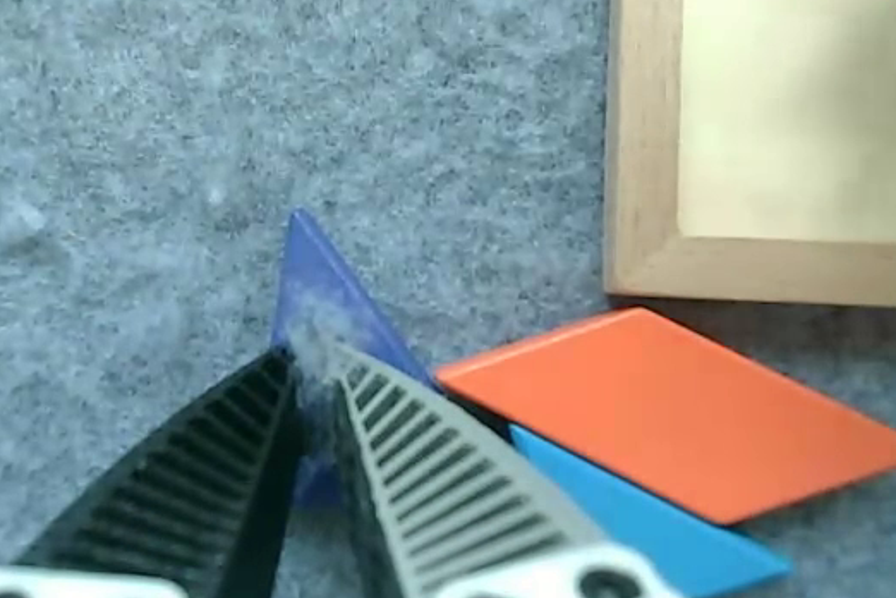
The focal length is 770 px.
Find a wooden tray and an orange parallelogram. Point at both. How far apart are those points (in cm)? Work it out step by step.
Wooden tray: at (762, 85), depth ≈ 12.7 cm
Orange parallelogram: at (701, 425), depth ≈ 11.8 cm
Gap across the image ≈ 5.5 cm
Depth gap = 12.7 − 11.8 = 0.9 cm
Total distance = √(gap across the image² + depth gap²) = √(5.5² + 0.9²) = 5.6 cm
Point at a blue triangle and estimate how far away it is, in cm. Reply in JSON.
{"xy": [704, 561], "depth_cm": 11.7}
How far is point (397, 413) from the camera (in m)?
0.105
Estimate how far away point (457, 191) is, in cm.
13.2
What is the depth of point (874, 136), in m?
0.125
